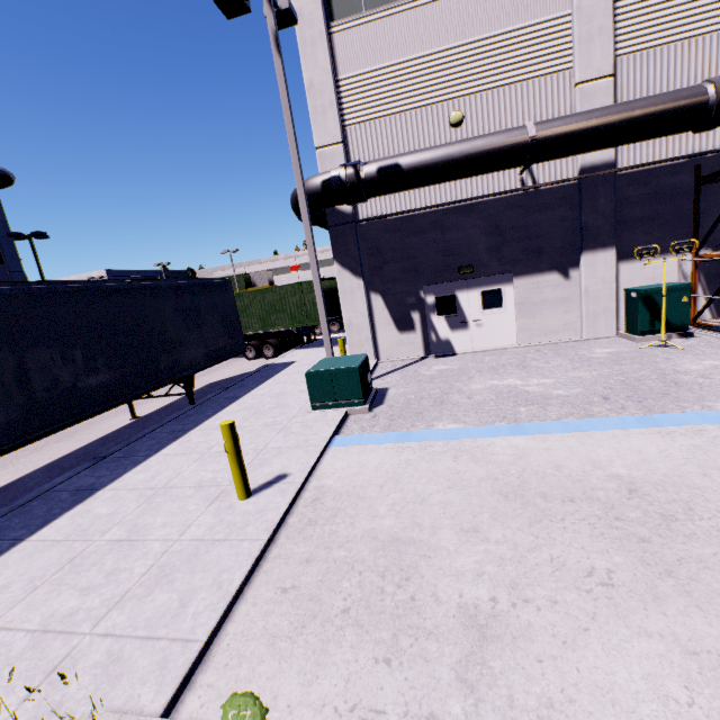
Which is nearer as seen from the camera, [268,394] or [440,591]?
[440,591]

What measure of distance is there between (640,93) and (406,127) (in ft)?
22.0

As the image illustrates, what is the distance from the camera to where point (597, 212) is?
434 inches

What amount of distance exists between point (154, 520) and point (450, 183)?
1199 cm

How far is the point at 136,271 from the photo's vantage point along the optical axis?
5991 centimetres

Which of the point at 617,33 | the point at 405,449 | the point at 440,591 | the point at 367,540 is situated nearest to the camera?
the point at 440,591

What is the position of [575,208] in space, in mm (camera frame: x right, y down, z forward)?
(6765, -4752, 11305)

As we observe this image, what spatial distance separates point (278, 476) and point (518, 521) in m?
3.55

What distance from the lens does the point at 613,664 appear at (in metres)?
2.56

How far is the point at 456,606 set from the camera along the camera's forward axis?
3.18 meters

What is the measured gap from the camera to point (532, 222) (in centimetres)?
1161

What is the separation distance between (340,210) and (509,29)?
23.2 ft

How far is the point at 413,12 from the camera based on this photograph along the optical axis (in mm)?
10922

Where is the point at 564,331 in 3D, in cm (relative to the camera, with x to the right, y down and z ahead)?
(691, -97, 1218)

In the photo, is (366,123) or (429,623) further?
(366,123)

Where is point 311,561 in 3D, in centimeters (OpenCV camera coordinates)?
(-54, 224, 399)

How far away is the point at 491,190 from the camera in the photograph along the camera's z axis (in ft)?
38.1

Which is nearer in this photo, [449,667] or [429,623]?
[449,667]

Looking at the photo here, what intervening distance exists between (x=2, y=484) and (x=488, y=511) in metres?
10.2

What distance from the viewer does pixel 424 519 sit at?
4.39m

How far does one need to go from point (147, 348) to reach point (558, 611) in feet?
32.1

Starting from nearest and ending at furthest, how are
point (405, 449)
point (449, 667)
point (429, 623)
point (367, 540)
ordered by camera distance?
point (449, 667) < point (429, 623) < point (367, 540) < point (405, 449)

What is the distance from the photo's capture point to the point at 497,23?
10594mm
